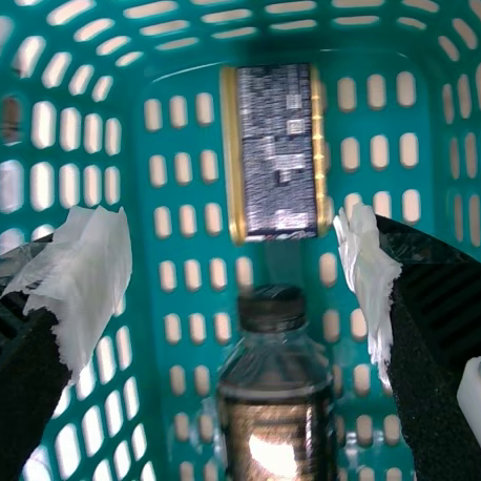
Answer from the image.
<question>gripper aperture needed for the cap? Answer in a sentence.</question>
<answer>The width across the cap works out to 37 mm.</answer>
